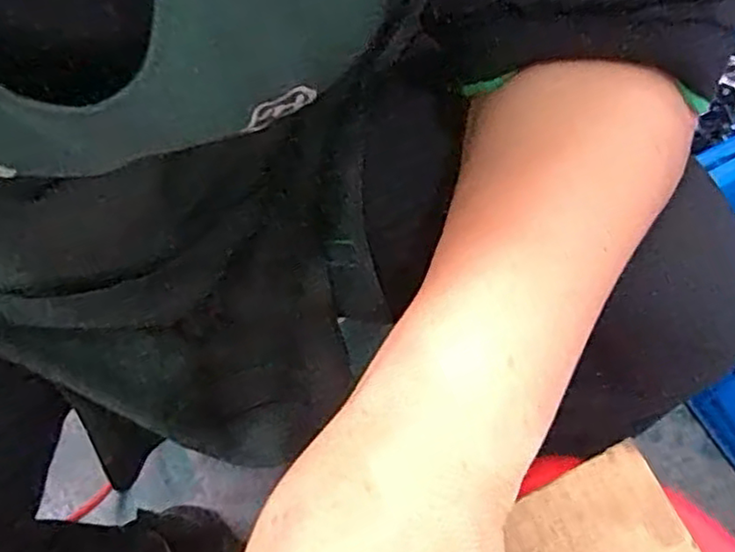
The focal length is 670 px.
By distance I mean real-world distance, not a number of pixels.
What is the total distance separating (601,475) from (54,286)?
0.27 metres

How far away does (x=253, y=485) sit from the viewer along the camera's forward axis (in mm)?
752

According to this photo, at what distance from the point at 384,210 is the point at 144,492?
1.706 feet

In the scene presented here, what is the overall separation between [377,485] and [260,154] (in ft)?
0.75

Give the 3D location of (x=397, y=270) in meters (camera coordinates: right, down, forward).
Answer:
(0.019, -0.002, 0.364)

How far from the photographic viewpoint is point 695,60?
236mm

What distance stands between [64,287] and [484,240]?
9.33 inches

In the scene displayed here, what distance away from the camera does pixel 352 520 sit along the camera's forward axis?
0.15m

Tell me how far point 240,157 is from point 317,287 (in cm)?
9.2

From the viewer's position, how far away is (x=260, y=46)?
0.23 metres

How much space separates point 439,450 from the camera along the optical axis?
157 mm

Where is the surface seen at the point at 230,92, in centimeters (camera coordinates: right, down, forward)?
(-4.2, -6.0, 23.7)

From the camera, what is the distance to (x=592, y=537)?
19.3cm

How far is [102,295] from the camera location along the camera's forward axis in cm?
36.2

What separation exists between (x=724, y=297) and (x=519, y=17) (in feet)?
0.50

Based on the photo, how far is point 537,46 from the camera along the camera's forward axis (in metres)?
0.26

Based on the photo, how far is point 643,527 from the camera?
0.630ft

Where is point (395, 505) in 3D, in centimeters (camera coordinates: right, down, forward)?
(0.7, 5.2, 14.8)
